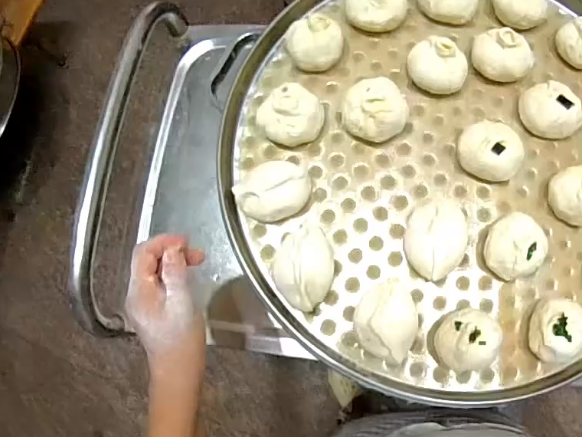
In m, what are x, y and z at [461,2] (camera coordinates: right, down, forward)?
(0.172, -0.244, 0.457)

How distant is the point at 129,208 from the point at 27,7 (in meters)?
1.135

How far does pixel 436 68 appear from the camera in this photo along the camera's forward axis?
0.435m

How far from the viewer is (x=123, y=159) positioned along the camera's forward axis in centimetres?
62.5

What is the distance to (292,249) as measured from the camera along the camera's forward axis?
437 mm

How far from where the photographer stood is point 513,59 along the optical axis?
1.387 ft

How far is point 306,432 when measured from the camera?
1.204m

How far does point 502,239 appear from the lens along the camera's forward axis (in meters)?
0.399

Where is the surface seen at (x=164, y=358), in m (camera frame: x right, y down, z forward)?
(-0.102, 0.104, 0.347)

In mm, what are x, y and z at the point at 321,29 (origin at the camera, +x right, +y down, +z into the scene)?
(23, -194, 456)

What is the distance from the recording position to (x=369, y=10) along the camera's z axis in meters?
0.464

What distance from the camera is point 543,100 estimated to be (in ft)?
1.362

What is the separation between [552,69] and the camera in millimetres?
465
